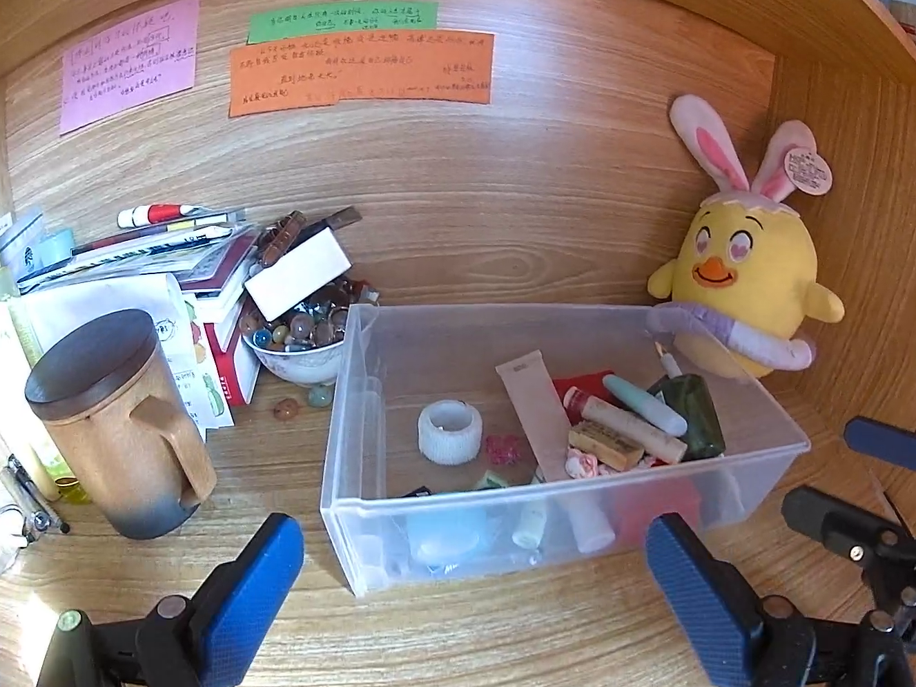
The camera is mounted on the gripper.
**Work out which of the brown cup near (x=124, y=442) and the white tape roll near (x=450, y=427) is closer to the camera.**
It's the brown cup.

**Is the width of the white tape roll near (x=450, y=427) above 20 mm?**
Yes.

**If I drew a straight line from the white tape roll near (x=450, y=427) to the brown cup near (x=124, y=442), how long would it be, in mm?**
About 195 mm.

